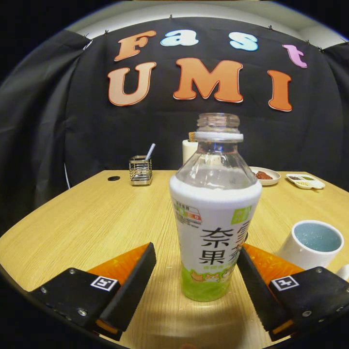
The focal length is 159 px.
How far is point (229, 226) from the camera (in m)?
0.09
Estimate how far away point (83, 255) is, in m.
0.19
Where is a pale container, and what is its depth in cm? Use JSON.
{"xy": [190, 148], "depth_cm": 43.4}
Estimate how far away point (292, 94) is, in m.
0.64
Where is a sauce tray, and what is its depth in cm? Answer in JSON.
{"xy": [306, 181], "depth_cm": 52.7}
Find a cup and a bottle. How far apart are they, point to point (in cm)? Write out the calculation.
Cup: at (312, 244), depth ≈ 15.7 cm
Bottle: at (214, 213), depth ≈ 8.3 cm
Offset across the image ≈ 16.9 cm
Depth offset = 15.7 - 8.3 = 7.4 cm
Straight-line distance = √(offset across the image² + depth offset²) = √(16.9² + 7.4²) = 18.4 cm
